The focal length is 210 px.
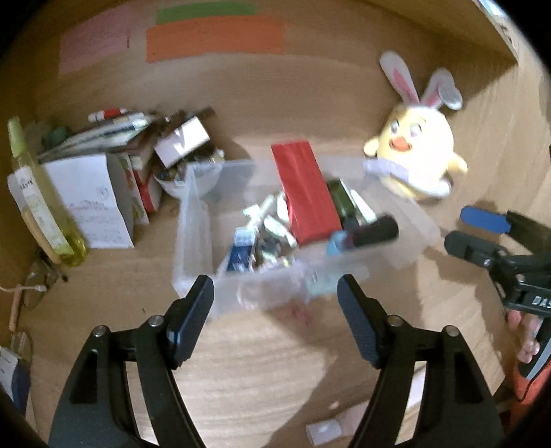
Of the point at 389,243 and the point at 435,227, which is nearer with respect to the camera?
the point at 389,243

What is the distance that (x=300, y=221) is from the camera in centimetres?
23.4

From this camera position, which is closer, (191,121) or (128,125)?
(128,125)

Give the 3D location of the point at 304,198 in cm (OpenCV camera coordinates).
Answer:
(3.3, -3.0, 24.4)

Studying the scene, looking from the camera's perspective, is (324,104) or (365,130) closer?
(324,104)

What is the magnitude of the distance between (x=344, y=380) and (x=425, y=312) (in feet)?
0.425

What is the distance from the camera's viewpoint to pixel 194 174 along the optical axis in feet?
0.781

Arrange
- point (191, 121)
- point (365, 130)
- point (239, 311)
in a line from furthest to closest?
point (365, 130)
point (191, 121)
point (239, 311)

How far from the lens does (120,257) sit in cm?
22.0

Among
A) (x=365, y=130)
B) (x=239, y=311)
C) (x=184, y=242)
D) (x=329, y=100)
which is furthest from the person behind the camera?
(x=365, y=130)

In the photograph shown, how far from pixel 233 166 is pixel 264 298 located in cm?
15.6

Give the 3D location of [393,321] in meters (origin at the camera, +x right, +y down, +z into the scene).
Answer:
(0.046, 0.038, 0.068)

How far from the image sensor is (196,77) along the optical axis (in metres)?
0.246

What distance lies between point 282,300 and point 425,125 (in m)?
0.334

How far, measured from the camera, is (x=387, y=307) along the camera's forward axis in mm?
198

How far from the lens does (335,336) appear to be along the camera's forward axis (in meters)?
0.177

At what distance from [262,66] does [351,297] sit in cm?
32.5

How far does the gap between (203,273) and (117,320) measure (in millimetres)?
116

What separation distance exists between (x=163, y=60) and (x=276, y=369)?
402mm

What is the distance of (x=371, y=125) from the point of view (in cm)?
36.7

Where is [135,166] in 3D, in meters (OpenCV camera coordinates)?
(-0.172, -0.070, 0.215)

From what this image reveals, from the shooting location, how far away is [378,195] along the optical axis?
11.20 inches

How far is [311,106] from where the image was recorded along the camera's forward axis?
32.3 centimetres
